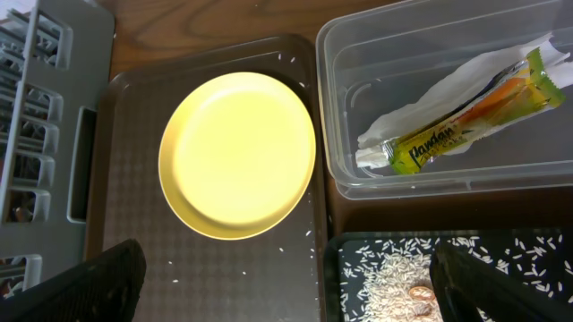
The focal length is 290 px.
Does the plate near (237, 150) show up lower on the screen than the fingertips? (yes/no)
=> no
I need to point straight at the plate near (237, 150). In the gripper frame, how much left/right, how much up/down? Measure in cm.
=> left: 5.4 cm / down: 5.8 cm
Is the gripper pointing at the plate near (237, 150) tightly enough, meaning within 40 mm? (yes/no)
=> no
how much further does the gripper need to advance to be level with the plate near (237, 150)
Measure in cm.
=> 23.5 cm
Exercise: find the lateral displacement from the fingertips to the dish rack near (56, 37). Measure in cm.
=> left: 28.9 cm
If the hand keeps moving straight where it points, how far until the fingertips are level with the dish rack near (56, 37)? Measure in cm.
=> 32.1 cm
